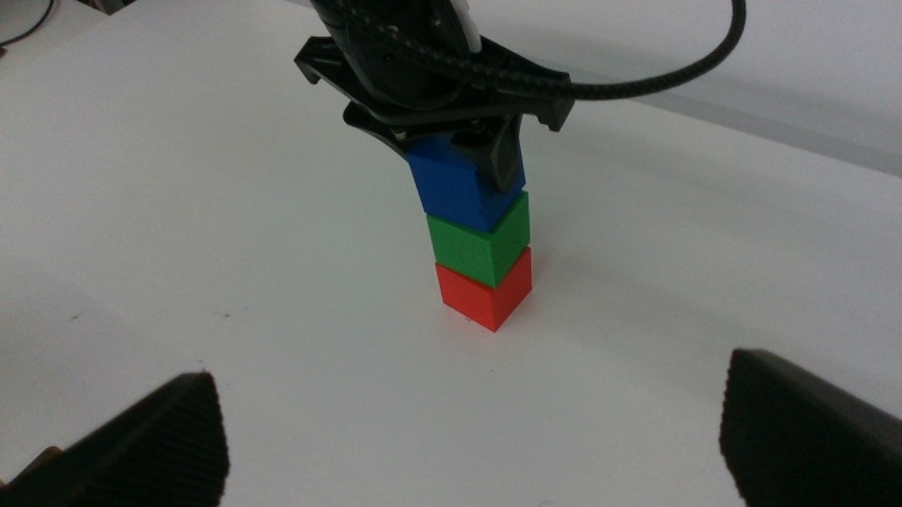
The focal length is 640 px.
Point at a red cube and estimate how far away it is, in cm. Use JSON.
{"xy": [484, 288], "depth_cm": 43.9}
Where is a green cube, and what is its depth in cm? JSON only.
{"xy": [479, 242], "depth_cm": 40.3}
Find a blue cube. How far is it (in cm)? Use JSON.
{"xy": [458, 179], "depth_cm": 36.7}
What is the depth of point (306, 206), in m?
0.58
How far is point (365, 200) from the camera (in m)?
0.57
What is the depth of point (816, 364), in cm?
42.4
